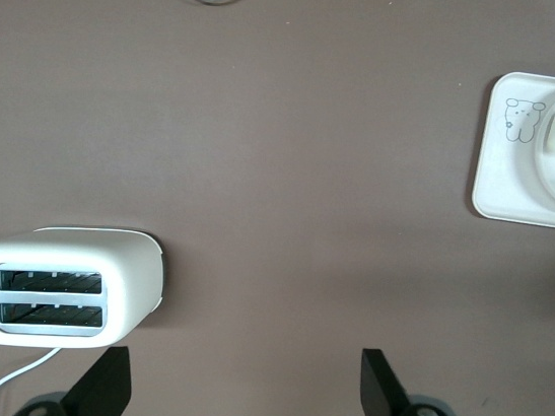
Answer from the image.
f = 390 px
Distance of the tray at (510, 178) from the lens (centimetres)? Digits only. 61.5
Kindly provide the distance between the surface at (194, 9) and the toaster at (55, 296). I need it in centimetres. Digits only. 45.6
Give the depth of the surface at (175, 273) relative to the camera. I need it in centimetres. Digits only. 62.3
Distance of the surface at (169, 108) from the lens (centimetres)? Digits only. 60.8
